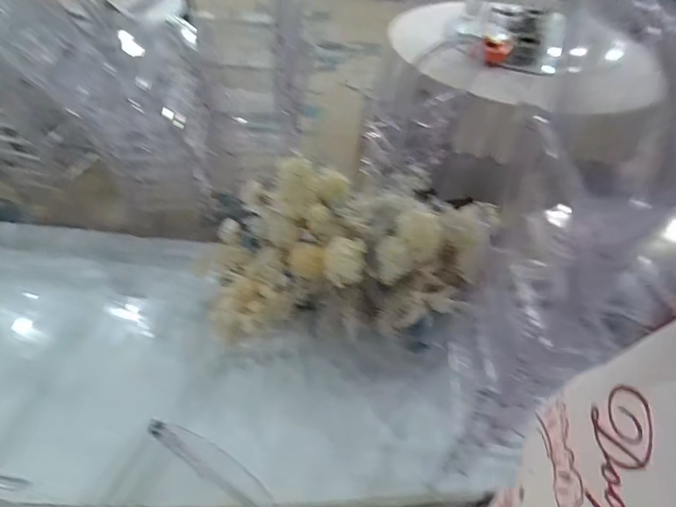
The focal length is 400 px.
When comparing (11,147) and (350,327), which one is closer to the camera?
(350,327)

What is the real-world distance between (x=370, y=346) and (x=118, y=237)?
1458 mm

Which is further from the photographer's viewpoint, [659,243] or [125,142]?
[125,142]

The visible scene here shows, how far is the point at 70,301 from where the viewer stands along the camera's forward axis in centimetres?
168.5

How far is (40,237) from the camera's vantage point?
2118 millimetres

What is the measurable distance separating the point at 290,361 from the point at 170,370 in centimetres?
44.9

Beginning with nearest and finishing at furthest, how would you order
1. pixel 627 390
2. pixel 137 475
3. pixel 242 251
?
pixel 627 390 → pixel 137 475 → pixel 242 251

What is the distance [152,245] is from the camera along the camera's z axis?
2.064 m

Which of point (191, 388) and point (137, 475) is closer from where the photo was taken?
point (137, 475)

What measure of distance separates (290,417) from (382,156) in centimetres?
144.3

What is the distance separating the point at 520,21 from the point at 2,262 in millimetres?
2734

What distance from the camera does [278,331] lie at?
1.523 meters

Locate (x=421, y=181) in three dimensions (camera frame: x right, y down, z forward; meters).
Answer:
(0.348, -0.303, 1.685)

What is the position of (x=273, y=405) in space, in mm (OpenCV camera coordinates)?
(-220, 517, 1365)

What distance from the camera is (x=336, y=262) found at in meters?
1.277

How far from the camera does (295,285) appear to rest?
1465 millimetres

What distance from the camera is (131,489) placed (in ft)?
3.824

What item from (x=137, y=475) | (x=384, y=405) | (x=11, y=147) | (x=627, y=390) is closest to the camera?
(x=627, y=390)

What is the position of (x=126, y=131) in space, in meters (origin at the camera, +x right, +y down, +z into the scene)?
(-0.935, -0.539, 1.774)

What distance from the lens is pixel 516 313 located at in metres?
1.103

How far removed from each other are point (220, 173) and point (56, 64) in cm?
83.1

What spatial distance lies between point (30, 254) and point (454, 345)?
72.08 inches

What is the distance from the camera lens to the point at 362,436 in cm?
133.3
